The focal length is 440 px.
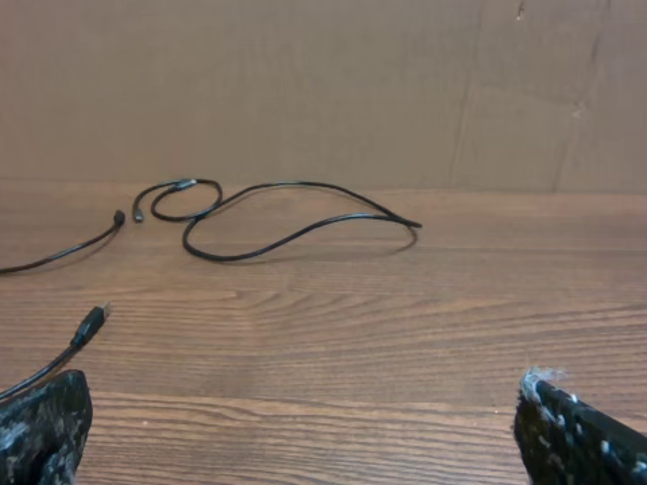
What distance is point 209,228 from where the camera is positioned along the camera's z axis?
20.02 inches

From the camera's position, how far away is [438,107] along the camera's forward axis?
56.8cm

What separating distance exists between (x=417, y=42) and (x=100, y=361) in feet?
1.581

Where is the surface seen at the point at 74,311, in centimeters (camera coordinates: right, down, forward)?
(-21.8, 6.1, 37.4)

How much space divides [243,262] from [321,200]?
17.0 centimetres

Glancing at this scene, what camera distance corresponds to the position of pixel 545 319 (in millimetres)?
378

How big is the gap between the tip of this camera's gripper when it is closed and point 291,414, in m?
0.211

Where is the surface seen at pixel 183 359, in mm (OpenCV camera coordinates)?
(-106, 89, 330)

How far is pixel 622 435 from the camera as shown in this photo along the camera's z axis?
0.069 metres

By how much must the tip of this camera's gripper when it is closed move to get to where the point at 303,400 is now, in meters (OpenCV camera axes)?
(-0.010, 0.075, 0.205)

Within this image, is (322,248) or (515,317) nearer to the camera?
(515,317)

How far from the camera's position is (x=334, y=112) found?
1.883 ft

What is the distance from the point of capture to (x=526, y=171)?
60.8 centimetres

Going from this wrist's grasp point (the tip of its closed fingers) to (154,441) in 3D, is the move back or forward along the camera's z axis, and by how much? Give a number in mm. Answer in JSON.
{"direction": "forward", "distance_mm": 174}

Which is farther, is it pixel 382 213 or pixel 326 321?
pixel 382 213

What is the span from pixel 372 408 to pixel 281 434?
0.063 metres

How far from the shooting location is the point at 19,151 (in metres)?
0.609

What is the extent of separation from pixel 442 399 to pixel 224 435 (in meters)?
0.148

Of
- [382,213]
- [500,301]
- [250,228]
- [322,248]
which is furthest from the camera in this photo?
[382,213]

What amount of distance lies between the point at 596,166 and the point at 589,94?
0.101 metres

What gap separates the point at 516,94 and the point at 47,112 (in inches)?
24.44

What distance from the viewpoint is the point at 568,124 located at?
576 millimetres

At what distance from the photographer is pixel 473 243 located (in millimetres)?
491

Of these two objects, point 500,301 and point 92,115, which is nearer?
point 500,301

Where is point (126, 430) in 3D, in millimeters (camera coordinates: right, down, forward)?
(-127, 121, 275)

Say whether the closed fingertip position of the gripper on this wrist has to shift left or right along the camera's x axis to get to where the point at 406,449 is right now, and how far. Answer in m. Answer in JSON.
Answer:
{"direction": "right", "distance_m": 0.055}

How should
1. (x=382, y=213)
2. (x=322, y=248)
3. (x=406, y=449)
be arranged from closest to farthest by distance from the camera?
(x=406, y=449) → (x=322, y=248) → (x=382, y=213)
